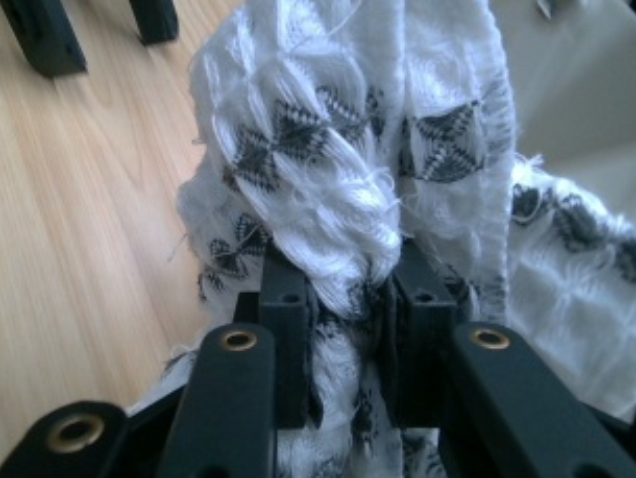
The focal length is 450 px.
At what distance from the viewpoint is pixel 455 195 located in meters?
0.086

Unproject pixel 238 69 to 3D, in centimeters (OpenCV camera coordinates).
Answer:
(-1.4, -3.0, 8.1)

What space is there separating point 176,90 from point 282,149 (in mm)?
191

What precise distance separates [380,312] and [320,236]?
18mm

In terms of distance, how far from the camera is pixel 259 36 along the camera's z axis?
0.264ft

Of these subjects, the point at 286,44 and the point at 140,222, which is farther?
the point at 140,222

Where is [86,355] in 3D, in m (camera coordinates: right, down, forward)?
(-0.074, 0.037, 0.141)

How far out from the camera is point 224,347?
0.065 metres

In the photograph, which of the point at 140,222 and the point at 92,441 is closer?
the point at 92,441

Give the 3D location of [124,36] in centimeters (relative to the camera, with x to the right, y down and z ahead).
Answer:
(-10.7, -11.2, 24.4)

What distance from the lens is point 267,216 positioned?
0.083m

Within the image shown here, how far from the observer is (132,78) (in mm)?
229

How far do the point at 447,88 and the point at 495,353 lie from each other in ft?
0.152

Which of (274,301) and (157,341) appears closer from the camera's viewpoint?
(274,301)

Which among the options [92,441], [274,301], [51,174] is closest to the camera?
[92,441]

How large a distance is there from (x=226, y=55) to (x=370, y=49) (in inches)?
1.02

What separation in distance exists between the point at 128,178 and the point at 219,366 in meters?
0.152

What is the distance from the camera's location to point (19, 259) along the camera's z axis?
0.473 feet

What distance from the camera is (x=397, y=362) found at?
0.254 feet

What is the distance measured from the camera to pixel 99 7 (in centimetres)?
24.5

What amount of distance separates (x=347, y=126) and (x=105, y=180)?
0.452 feet

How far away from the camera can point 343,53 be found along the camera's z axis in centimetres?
8.0

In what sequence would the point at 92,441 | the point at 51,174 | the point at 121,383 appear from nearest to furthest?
1. the point at 92,441
2. the point at 121,383
3. the point at 51,174
